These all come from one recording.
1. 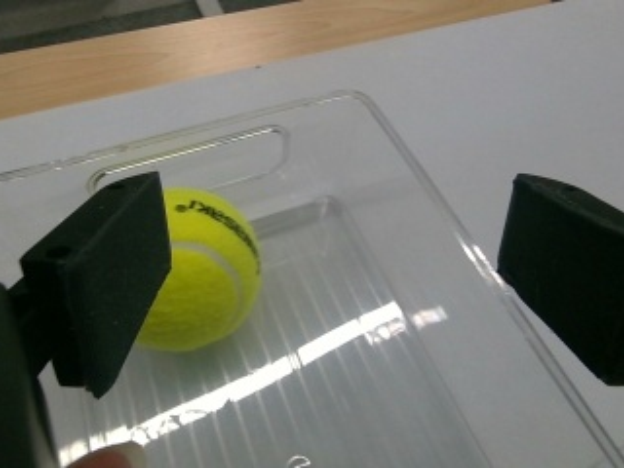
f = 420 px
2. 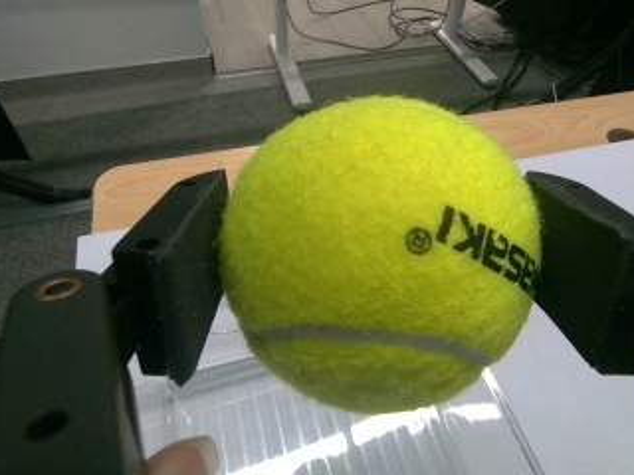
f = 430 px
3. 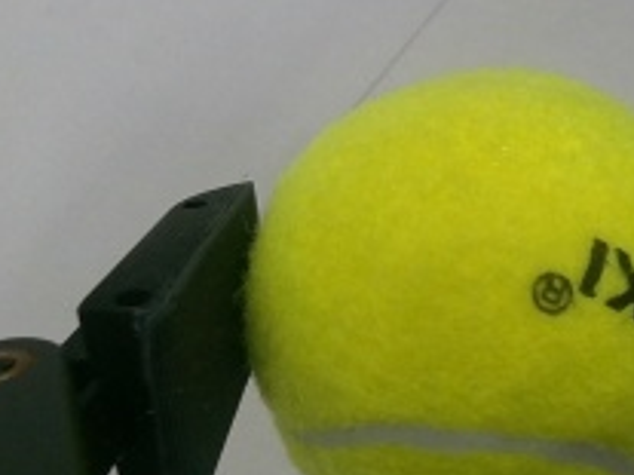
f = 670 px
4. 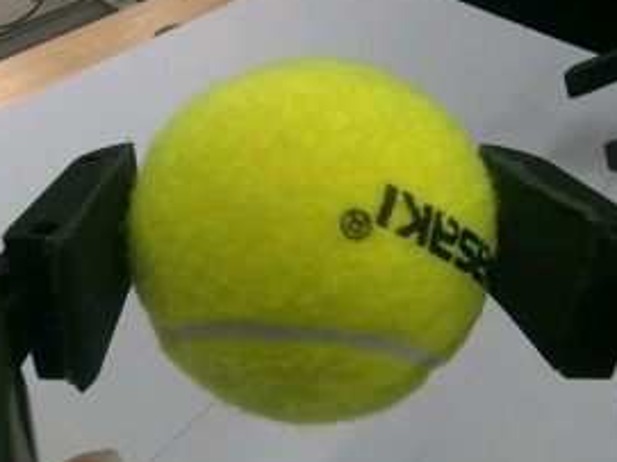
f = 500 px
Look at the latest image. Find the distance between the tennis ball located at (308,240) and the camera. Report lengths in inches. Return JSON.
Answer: {"estimate_in": 3.1}
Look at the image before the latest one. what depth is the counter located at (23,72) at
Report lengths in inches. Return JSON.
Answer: {"estimate_in": 8.7}
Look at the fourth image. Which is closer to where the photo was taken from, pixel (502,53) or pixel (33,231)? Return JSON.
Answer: {"estimate": "pixel (33,231)"}
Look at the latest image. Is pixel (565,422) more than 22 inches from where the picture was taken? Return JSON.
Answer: {"estimate": false}
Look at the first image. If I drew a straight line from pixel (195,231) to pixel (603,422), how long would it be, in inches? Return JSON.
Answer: {"estimate_in": 7.9}
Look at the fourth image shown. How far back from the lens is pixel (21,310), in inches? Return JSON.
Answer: {"estimate_in": 2.9}
